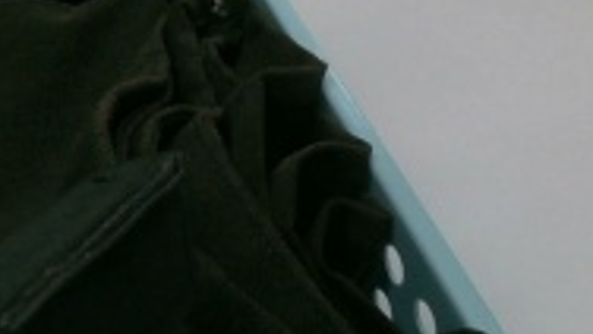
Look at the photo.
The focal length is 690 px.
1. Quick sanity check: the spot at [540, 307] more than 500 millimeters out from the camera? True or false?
False
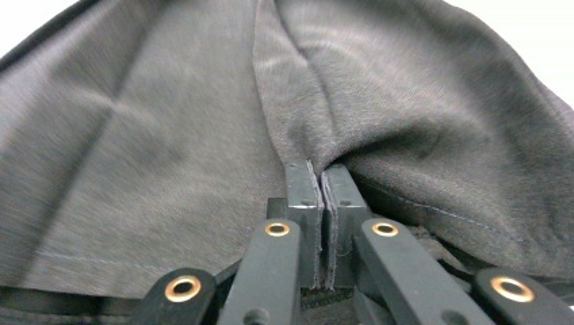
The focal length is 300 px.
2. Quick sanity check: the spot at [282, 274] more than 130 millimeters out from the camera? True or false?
False
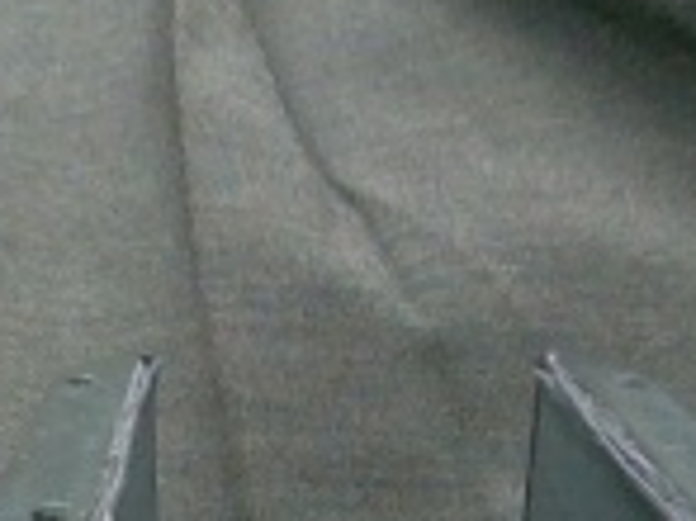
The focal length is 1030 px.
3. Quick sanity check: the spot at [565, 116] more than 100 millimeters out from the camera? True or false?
True
